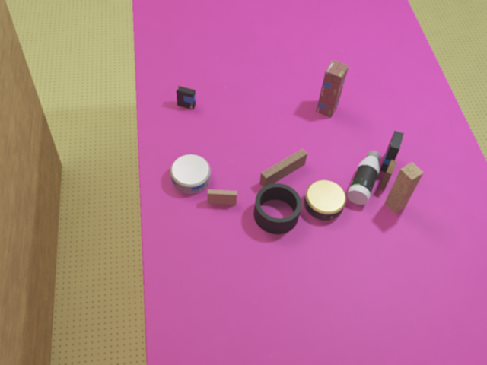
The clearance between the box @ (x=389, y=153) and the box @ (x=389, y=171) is 12 mm.
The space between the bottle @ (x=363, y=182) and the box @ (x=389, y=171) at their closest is 13 mm.
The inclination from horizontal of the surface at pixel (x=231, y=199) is 90°.
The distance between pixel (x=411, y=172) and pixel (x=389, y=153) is 112 mm.
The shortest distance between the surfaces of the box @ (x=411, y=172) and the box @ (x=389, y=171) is 23 mm.
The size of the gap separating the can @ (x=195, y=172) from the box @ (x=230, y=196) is 22 mm.
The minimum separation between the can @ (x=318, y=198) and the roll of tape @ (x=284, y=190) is 16 mm.
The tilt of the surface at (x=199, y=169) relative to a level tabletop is 0°.
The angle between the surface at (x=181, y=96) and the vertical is 1°.
